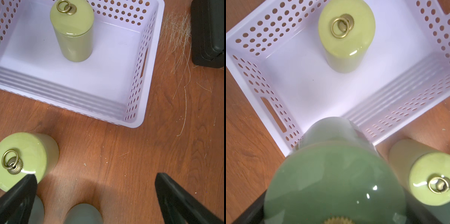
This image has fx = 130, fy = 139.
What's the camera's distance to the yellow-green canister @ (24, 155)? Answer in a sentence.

The camera is 0.173 m from the yellow-green canister @ (24, 155).

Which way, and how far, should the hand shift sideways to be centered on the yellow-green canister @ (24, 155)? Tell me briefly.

Roughly 0.101 m to the left for the yellow-green canister @ (24, 155).

